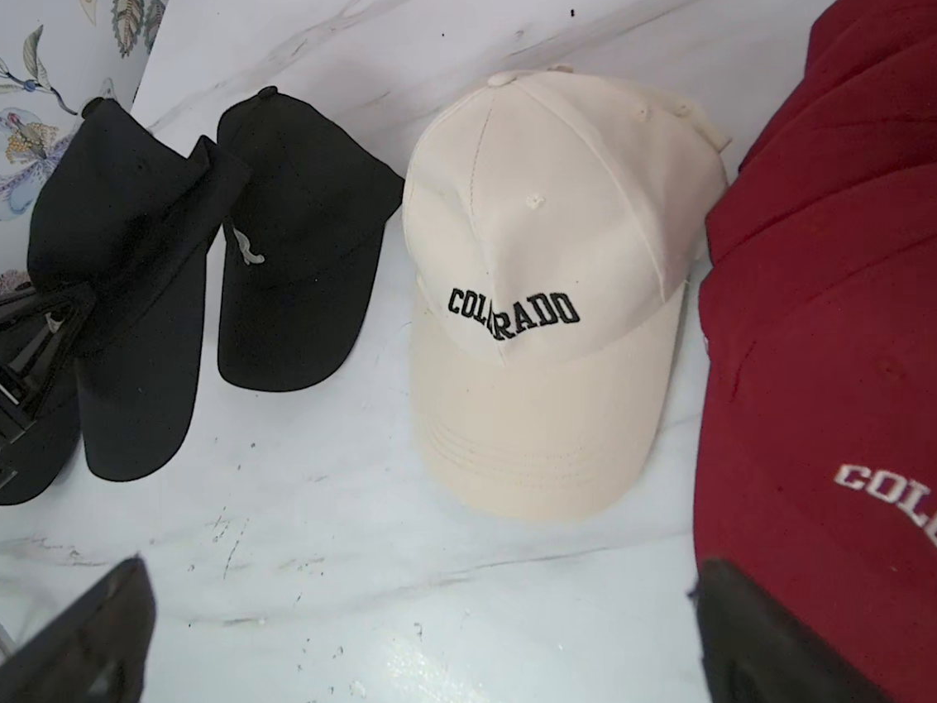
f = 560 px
To line up with the cream cap at (541,253), the gripper must shift right.
Relative to the end effector, the black cap at (127,216) falls on the left.
Only counting the approach direction, the black cap at (127,216) is forward of the fingertip plane by twenty-three centimetres.
The along-axis distance from the fingertips to the cream cap at (541,253) works out to nineteen centimetres.
